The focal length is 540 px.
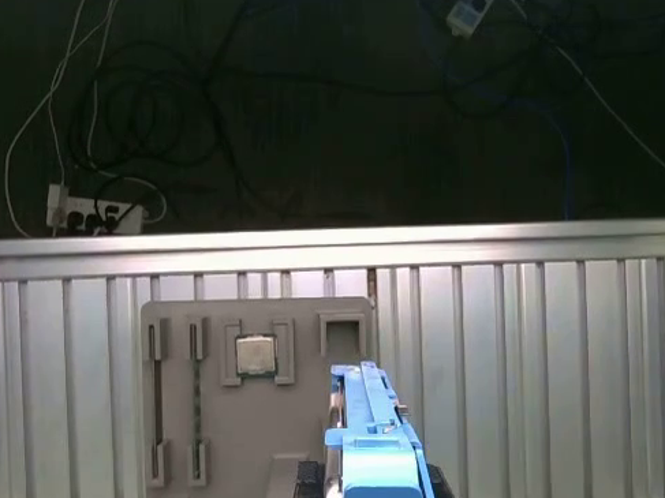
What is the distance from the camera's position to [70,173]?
4.300ft

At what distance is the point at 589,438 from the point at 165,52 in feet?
4.05

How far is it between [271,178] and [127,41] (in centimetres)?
47.7

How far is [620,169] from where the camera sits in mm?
1348

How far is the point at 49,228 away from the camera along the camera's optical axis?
1.29 meters

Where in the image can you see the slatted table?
(561, 389)

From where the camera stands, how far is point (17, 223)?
51.40 inches

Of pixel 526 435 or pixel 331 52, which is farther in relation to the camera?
pixel 331 52

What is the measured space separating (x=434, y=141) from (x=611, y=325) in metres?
0.90

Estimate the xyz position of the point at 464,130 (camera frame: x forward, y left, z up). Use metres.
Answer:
(1.337, -0.327, 0.292)

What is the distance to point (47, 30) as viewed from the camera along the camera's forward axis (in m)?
1.33

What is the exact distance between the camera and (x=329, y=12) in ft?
4.36

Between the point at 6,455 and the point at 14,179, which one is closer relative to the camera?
the point at 6,455

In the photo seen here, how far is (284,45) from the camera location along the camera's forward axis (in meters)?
1.32

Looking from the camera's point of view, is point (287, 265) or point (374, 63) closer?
point (287, 265)

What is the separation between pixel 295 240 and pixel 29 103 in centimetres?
113.1

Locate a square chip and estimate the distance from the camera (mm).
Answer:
(257, 356), 472 mm

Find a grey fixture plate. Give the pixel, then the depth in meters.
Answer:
(180, 415), 0.476 meters

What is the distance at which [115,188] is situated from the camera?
131.0cm

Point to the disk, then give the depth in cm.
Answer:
(373, 446), 12.9 cm

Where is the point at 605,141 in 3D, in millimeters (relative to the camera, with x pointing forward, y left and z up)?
(1348, -687, 271)
